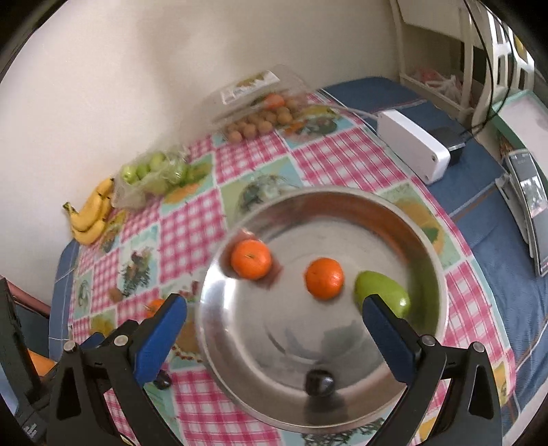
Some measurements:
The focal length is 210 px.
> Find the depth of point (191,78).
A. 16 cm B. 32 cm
B. 32 cm
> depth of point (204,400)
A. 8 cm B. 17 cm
B. 17 cm
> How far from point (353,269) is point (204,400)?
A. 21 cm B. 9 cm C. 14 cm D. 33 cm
A. 21 cm
